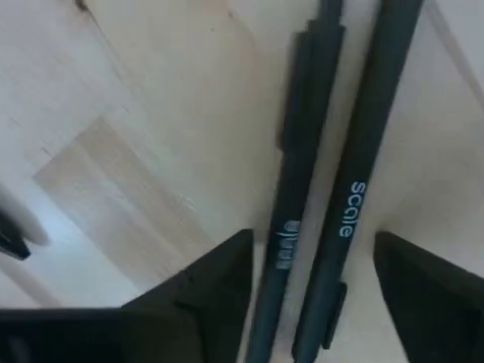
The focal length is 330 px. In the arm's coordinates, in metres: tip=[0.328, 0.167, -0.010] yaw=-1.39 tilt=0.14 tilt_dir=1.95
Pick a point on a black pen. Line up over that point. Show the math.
Black pen: pixel (398, 16)
Where the gripper would land: (316, 241)
Error right in the image ≈ 0.018 m
Error up in the image ≈ 0.066 m
Image right, in the arm's axes = (cos(yaw), sin(yaw)) = (cos(-1.39), sin(-1.39)) = (0.180, -0.984)
Image up, in the arm's axes = (-sin(yaw), cos(yaw)) = (0.984, 0.180)
Move = error right × image right + error up × image up = 0.018 × (0.180, -0.984) + 0.066 × (0.984, 0.180) = (0.068, -0.006) m
Target = tip + move = (0.328, 0.167) + (0.068, -0.006) = (0.396, 0.161) m
Distance to move = √(0.068² + (-0.006)²) = 0.068 m
Lined up before moving (within 0.02 m)? 0.068 ≥ 0.02, so no
